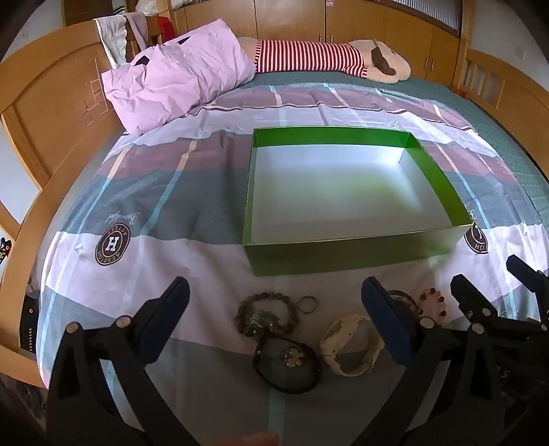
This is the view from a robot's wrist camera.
> What distance is the spot at (141,137) from the camera at? Use cm.
47
> Would you say the spot at (266,103) or the spot at (258,164) is farther from the camera?
spot at (266,103)
> Tell me the distance from the viewpoint to the spot at (329,107). Use cm.
51
> Compared with the spot at (284,209), is the spot at (306,349) farther from the camera? Write 1 for yes and 0 for no.
0
> What's the distance to the spot at (184,175) from the camera position? Use cm.
36
